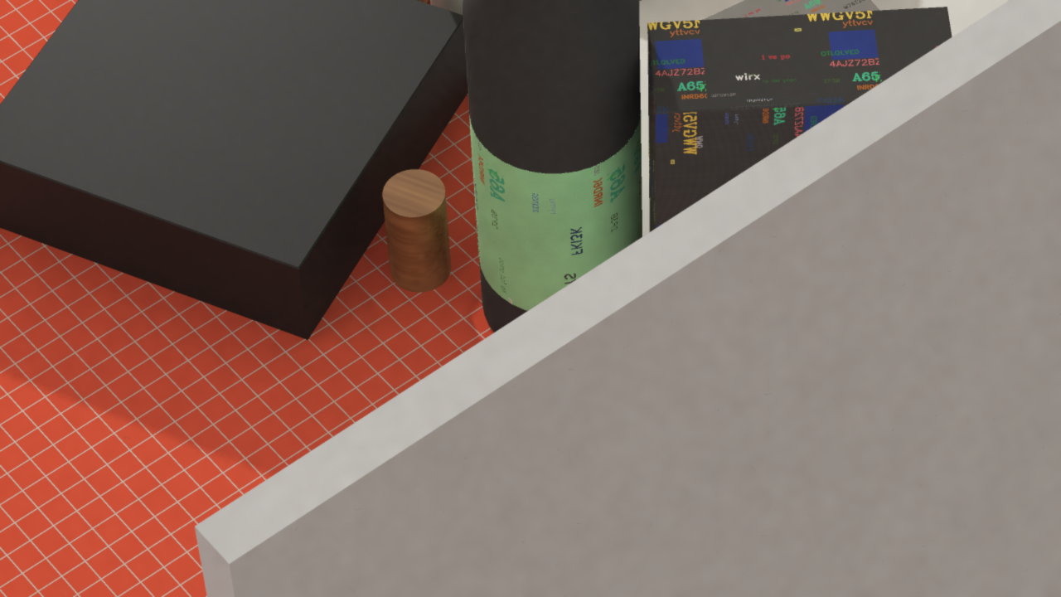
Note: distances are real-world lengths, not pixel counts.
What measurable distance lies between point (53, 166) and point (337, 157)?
15.4 cm

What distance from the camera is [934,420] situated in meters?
1.503

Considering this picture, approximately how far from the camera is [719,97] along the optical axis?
1.793 m

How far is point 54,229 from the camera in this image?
2007mm

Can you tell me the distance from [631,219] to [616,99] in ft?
0.341

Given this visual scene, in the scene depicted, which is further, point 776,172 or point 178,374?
point 178,374

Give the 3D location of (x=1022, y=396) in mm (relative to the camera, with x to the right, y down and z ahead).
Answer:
(208, 42, 1544)

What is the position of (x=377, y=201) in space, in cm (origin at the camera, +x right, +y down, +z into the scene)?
(-8.4, -5.4, 200.4)

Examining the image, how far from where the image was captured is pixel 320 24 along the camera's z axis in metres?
2.036

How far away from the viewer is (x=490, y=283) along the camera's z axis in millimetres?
1942

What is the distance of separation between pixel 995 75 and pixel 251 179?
694 mm

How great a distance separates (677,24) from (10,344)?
0.421 meters

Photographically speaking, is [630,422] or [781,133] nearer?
[630,422]

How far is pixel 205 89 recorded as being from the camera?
2.008m

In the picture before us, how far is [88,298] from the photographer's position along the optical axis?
199.8cm

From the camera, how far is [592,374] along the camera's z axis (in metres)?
1.296
